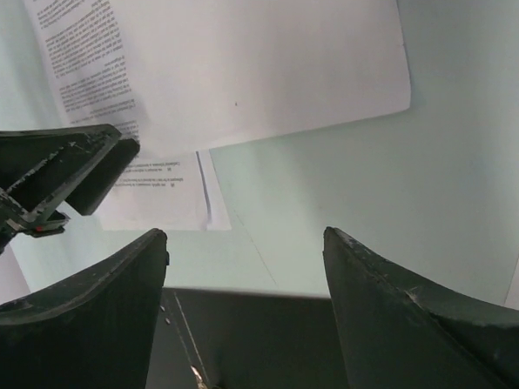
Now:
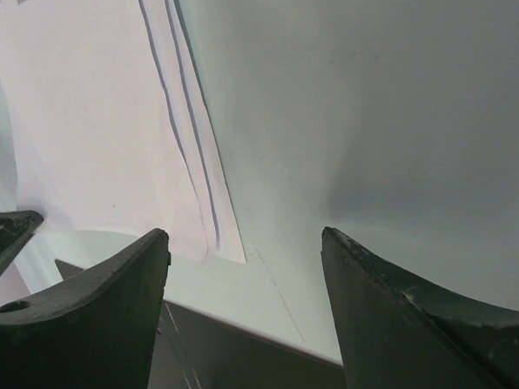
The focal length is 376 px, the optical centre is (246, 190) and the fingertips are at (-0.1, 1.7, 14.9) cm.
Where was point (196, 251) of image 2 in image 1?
[193, 224]
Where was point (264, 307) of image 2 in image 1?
[246, 264]
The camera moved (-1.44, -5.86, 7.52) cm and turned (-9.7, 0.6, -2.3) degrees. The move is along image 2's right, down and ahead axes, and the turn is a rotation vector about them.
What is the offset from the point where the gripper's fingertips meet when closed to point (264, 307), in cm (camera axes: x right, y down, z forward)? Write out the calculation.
Match in image 1: (246, 264)
Lens distortion: small
Corrected for the turn = (246, 264) rotated by (9.7, -0.6, 2.3) degrees = (240, 199)
Disparity in y = 199 − 307 = -108 px
Pixels from centre = 199 − 190 = 9 px
Depth = (focal length × move down − pixels from centre × move ahead) ÷ disparity = (376 × (-5.86) − 9 × 7.52) ÷ (-108) = (-2203.36 − 67.68) ÷ (-108) = -2271.04 ÷ (-108) = 21.0 cm
Right of the camera = (x − centre x) × depth ÷ focal length = (264 − 246) × 21.0 ÷ 376 = 1.0 cm
Down from the camera = (y − centre y) × depth ÷ focal length = (307 − 190) × 21.0 ÷ 376 = 6.5 cm
From the fingertips = (right, down, depth) − fingertips = (1.0, 6.5, 21.0) − (-0.1, 1.7, 14.9) = (1.1, 4.8, 6.1) cm
Between the fingers? no
